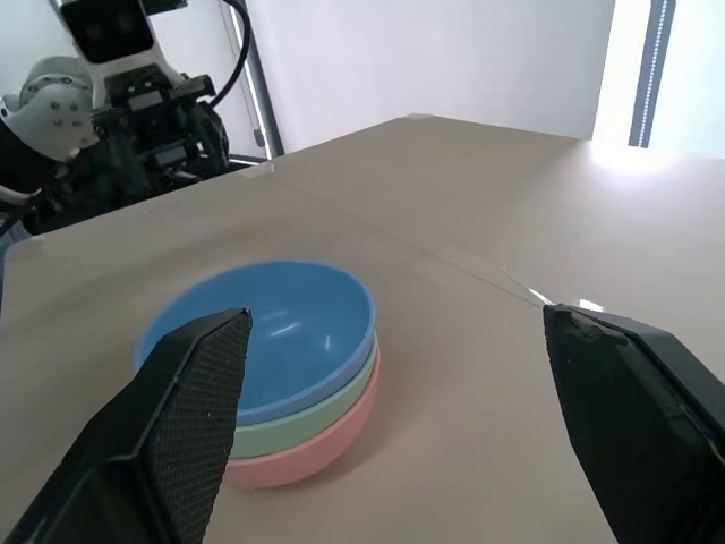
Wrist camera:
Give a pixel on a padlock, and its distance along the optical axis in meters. Not in the image.
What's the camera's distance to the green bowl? About 0.216 m.
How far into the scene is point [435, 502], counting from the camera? About 0.238 m.
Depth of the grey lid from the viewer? Not visible.
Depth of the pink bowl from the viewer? About 0.219 m.
